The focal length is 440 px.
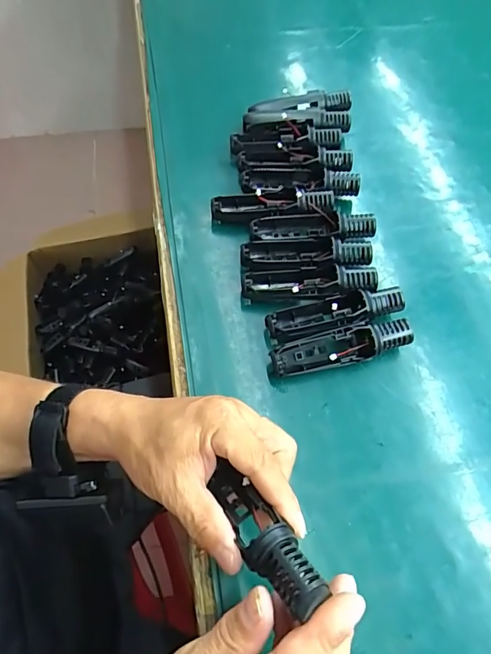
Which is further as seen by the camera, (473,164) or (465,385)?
(473,164)

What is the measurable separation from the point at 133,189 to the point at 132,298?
990mm

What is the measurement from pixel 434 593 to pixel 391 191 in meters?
0.39

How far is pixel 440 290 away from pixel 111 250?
814mm

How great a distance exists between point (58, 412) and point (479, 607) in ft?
1.03

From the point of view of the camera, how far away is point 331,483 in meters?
0.34

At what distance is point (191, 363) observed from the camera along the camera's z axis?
0.38 meters

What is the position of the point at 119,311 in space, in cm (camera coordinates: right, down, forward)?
(-27.0, -3.3, 94.5)

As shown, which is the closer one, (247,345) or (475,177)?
(247,345)

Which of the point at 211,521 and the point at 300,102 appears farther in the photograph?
the point at 300,102

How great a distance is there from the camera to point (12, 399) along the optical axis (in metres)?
0.32

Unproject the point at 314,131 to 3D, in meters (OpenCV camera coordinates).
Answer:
(0.076, -0.216, 0.487)

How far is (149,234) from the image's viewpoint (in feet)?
3.33

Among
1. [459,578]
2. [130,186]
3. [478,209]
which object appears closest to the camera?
[459,578]

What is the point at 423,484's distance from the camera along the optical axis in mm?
339

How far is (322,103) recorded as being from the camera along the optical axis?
514mm

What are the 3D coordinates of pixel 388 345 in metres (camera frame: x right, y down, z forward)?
(0.123, 0.016, 0.379)

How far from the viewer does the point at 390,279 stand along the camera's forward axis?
433mm

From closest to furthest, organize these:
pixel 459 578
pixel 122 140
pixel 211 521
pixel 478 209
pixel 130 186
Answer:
1. pixel 211 521
2. pixel 459 578
3. pixel 478 209
4. pixel 122 140
5. pixel 130 186

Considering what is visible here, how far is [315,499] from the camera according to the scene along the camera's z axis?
1.080 ft

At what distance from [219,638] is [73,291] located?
0.89 m

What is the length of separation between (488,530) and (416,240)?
0.28 meters

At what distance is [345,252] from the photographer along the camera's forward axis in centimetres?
41.2
